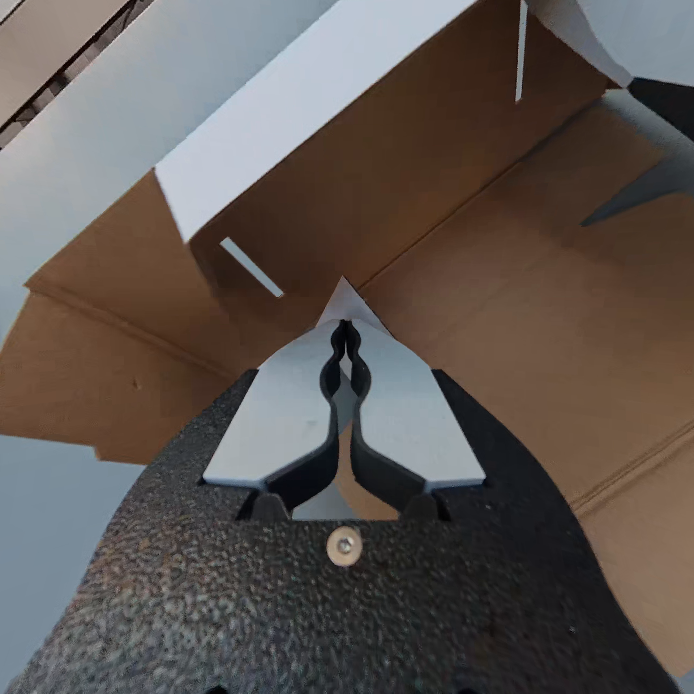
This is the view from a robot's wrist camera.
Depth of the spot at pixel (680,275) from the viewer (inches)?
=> The camera is 5.7 in from the spot at pixel (680,275).
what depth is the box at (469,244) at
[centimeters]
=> About 16.6 cm.
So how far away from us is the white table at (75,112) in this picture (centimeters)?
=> Roughly 23.3 cm.
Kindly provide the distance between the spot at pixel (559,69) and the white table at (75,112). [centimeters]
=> That's roughly 33.5 cm.
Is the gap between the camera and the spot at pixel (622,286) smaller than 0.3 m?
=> yes
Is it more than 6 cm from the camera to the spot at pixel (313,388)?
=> yes
